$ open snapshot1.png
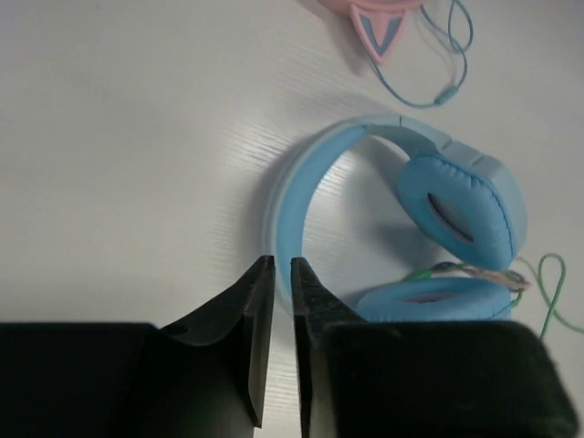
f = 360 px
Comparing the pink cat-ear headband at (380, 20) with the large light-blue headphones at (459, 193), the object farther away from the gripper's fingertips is the pink cat-ear headband.
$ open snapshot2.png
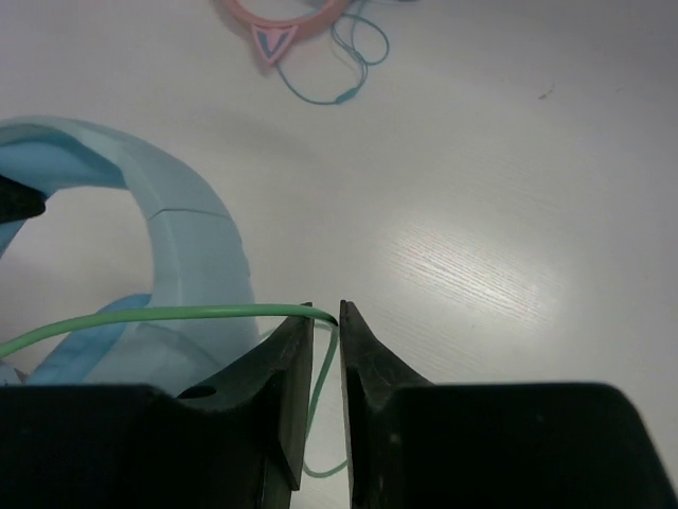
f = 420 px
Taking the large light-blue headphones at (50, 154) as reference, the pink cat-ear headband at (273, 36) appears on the right side in the photo.
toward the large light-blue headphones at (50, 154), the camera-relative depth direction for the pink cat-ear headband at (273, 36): closer
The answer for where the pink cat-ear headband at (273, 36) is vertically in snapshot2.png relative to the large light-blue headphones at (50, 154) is up.
